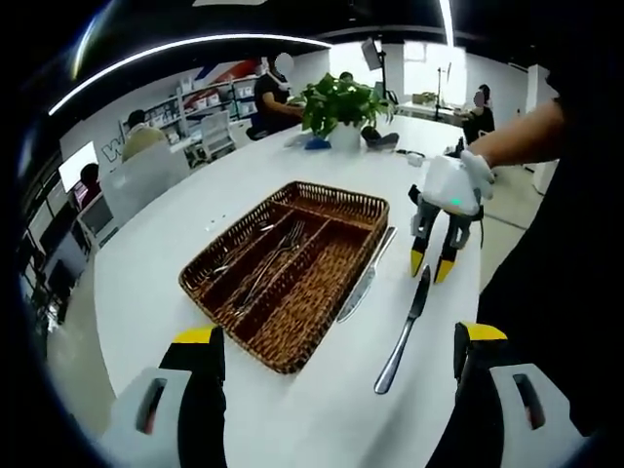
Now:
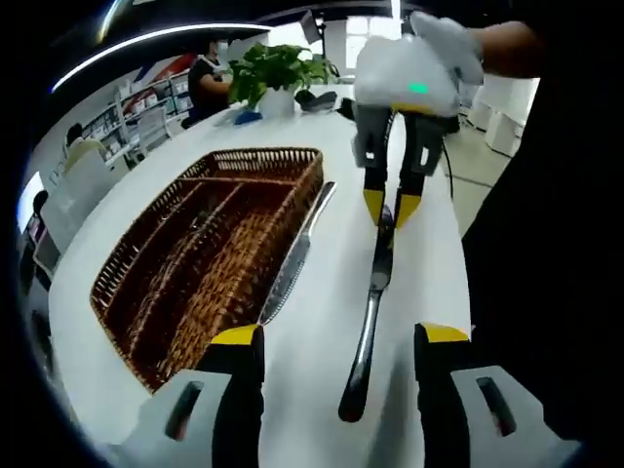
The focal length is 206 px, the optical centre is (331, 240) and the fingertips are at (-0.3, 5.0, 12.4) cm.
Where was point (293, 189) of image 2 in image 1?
[370, 234]
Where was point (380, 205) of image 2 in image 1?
[419, 261]
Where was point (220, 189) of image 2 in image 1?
[307, 218]
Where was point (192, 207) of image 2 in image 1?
[282, 227]
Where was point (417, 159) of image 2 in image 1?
[454, 237]
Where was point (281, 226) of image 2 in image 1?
[360, 260]
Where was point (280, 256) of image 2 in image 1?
[354, 280]
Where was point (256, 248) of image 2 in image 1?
[344, 272]
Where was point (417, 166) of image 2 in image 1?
[453, 242]
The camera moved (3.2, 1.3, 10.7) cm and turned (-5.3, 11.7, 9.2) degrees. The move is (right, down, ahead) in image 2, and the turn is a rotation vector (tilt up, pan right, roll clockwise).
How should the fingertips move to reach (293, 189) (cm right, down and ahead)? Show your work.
Same point in image 1: (370, 234)
Lens distortion: small
Without the rotation = (370, 234) rotated by (5.3, -11.7, -9.2) degrees = (325, 212)
Disparity in x = 325 - 293 = 32 px
Pixels from centre = 325 - 331 = -6 px
Depth = (focal length · move right - pixels from centre · move ahead) / disparity = (206 · 3.2 - (-6) · 10.7) / 32 = (659.2 - (-64.2)) / 32 = 723.4 / 32 = 22.6 cm
Right of the camera = (x - centre x) · depth / focal length = (293 - 331) · 22.6 / 206 = -4.2 cm
Down from the camera = (y - centre y) · depth / focal length = (189 - 240) · 22.6 / 206 = -5.6 cm
From the fingertips = (right, down, depth) - fingertips = (-4.2, -5.6, 22.6) - (-0.3, 5.0, 12.4) = (-3.9, -10.6, 10.2) cm
If I closed now, would that point be between the fingertips? no
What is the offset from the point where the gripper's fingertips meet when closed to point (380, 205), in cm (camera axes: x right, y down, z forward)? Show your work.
Same point in image 1: (419, 261)
Lens distortion: too large to triangulate
Depth by eye ≈ 20.0 cm
Right of the camera ≈ 4.9 cm
Down from the camera ≈ -3.5 cm
From the fingertips = (right, down, depth) - fingertips = (4.9, -3.5, 20.0) - (-0.3, 5.0, 12.4) = (5.2, -8.5, 7.6) cm
If I closed now, would that point be between the fingertips? no
